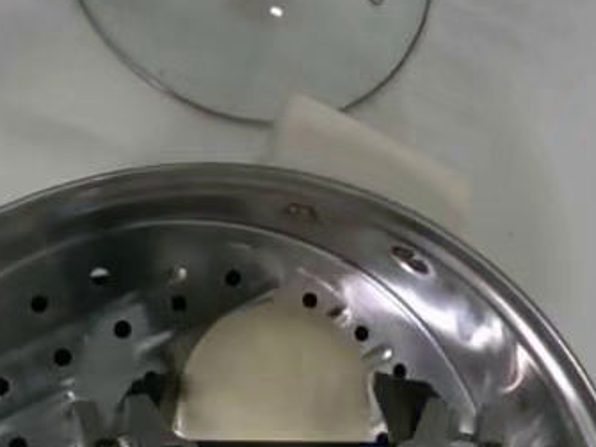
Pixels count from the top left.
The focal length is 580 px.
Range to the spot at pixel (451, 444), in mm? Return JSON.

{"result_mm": 159}

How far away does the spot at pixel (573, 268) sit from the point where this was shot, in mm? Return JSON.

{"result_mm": 479}

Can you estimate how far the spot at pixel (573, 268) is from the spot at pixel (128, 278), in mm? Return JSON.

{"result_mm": 375}

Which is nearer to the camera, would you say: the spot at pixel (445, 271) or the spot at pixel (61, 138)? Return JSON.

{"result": "spot at pixel (445, 271)"}

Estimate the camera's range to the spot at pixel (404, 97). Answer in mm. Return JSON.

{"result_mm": 449}

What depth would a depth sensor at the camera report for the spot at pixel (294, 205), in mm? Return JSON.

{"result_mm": 235}

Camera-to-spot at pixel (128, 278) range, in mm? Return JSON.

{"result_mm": 241}

